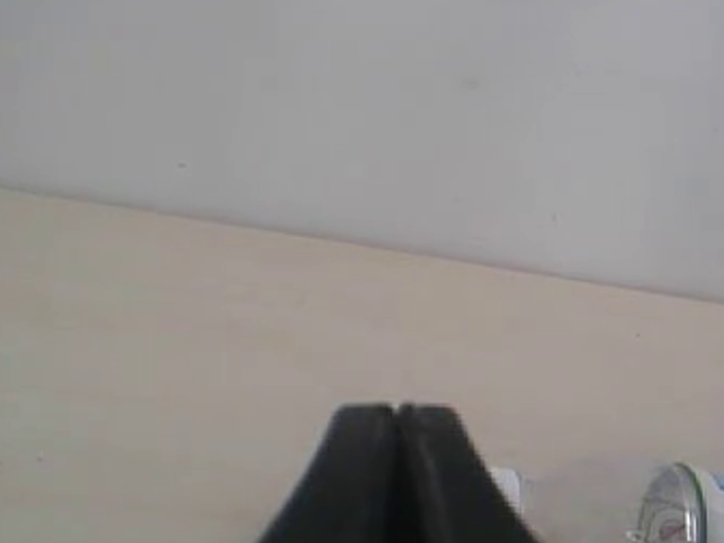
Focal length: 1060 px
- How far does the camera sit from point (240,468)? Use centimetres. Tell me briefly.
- Roughly 47.9 centimetres.
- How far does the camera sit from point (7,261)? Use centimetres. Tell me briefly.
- Roughly 59.7 centimetres.
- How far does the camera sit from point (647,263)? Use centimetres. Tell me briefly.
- Roughly 73.3 centimetres.
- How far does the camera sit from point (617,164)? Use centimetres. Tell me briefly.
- Roughly 69.2 centimetres.
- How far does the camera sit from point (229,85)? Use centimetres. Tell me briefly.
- Roughly 65.6 centimetres.
